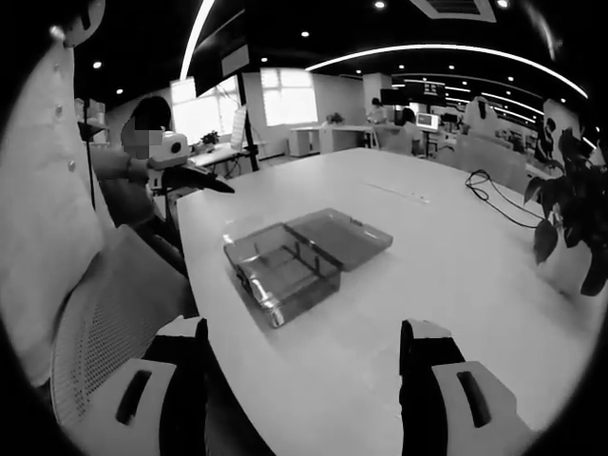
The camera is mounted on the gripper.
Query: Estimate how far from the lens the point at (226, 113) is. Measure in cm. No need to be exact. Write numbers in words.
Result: four hundred one centimetres
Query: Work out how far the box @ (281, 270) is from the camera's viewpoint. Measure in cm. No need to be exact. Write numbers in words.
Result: thirty-two centimetres
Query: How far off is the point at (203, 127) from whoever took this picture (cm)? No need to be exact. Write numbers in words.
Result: three hundred eighty-nine centimetres
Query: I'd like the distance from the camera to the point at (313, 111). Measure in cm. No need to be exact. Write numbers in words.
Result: five hundred ten centimetres
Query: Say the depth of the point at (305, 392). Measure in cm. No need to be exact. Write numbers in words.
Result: fifteen centimetres
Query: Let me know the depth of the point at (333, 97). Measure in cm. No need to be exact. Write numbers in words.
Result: five hundred sixteen centimetres
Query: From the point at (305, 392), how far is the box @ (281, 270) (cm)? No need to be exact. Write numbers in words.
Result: twenty centimetres
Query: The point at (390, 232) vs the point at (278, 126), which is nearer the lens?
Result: the point at (390, 232)
